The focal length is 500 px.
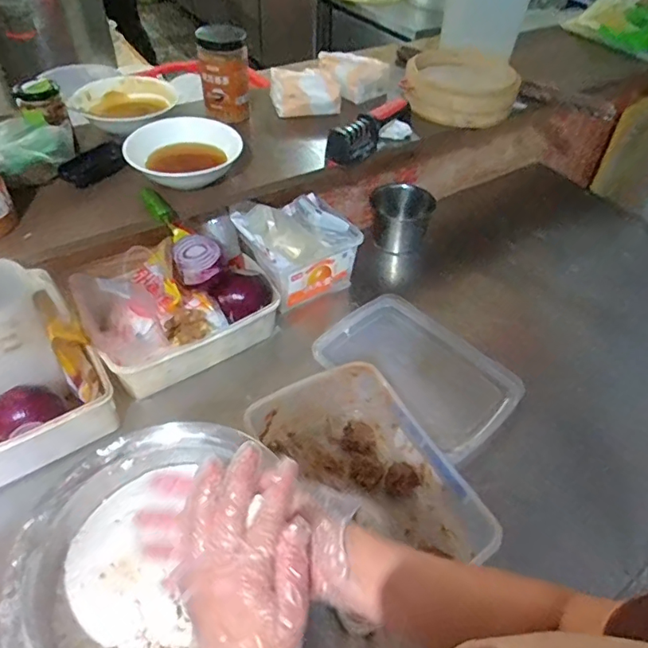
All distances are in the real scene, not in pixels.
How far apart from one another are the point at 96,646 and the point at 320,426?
392mm

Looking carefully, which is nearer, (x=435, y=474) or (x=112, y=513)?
(x=112, y=513)

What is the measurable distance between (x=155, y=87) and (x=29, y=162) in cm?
32.2

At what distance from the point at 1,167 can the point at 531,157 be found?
129.4cm

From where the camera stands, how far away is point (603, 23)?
1375mm

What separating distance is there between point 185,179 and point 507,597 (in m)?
0.698

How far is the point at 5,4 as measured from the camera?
1.665 meters

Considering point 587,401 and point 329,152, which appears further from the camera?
point 587,401

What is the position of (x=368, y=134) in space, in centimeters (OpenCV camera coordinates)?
(7.7, -32.8, 87.1)

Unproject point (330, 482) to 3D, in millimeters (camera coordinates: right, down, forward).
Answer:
(10, 227, 722)

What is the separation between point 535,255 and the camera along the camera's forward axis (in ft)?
4.100

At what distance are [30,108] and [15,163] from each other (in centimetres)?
13.9

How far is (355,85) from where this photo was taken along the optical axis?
102.3 cm

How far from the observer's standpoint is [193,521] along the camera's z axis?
362mm

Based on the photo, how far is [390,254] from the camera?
1113 mm

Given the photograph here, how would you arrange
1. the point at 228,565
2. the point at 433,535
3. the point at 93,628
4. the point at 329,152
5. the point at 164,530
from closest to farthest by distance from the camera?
the point at 228,565
the point at 164,530
the point at 93,628
the point at 433,535
the point at 329,152

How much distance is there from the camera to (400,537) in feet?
2.213

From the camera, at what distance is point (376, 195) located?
1084 mm

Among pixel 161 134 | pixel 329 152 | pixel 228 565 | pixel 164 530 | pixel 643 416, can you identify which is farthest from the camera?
pixel 643 416

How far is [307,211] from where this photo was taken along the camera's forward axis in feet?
2.830

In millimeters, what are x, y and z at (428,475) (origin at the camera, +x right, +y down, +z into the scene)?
(144, 208, 688)

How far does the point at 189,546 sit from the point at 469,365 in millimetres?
641

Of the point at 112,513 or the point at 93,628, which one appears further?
the point at 112,513
